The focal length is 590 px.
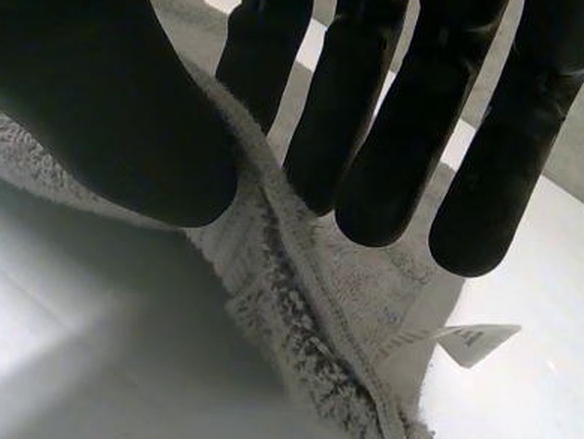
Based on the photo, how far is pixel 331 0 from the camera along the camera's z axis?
66.6 cm

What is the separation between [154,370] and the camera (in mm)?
191

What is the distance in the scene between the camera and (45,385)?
17.1cm

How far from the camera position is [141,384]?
0.185 meters

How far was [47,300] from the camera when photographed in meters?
0.192

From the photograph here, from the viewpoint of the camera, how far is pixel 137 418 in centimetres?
17.6

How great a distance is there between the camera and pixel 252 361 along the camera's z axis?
214mm
